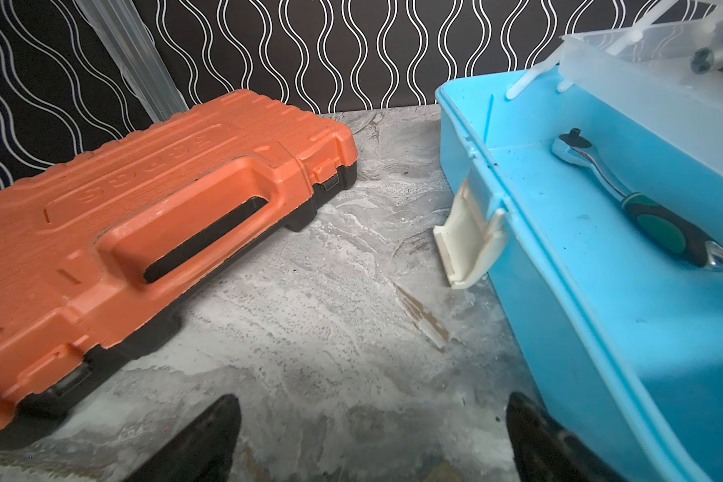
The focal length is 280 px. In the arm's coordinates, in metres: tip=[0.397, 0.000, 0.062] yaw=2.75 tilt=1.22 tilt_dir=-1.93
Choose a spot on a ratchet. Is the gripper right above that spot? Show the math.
Ratchet: at (630, 201)
Spot straight below the gripper: (386, 420)
Error right in the image ~ 0.188 m
Error up in the image ~ 0.126 m
Image right, in the arm's axes = (cos(yaw), sin(yaw)) = (cos(2.75), sin(2.75)) = (-0.924, 0.382)
Image up, in the arm's axes = (-sin(yaw), cos(yaw)) = (-0.382, -0.924)
Move = error right * image right + error up * image up = 0.188 * (-0.924, 0.382) + 0.126 * (-0.382, -0.924) = (-0.222, -0.045) m
New position = tip + move = (0.397, 0.000) + (-0.222, -0.045) = (0.175, -0.045) m
Length of the move = sqrt((-0.222)**2 + (-0.045)**2) = 0.227 m
Lined up (within 0.02 m)? 0.227 >= 0.02, so no
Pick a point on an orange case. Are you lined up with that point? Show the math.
Orange case: at (133, 209)
Spot straight below the gripper: (386, 420)
Error right in the image ~ -0.160 m
Error up in the image ~ 0.101 m
Image right, in the arm's axes = (cos(yaw), sin(yaw)) = (cos(2.75), sin(2.75)) = (-0.924, 0.382)
Image up, in the arm's axes = (-sin(yaw), cos(yaw)) = (-0.382, -0.924)
Move = error right * image right + error up * image up = -0.160 * (-0.924, 0.382) + 0.101 * (-0.382, -0.924) = (0.109, -0.154) m
New position = tip + move = (0.397, 0.000) + (0.109, -0.154) = (0.506, -0.154) m
Length of the move = sqrt(0.109**2 + (-0.154)**2) = 0.189 m
Lined up (within 0.02 m)? 0.189 >= 0.02, so no
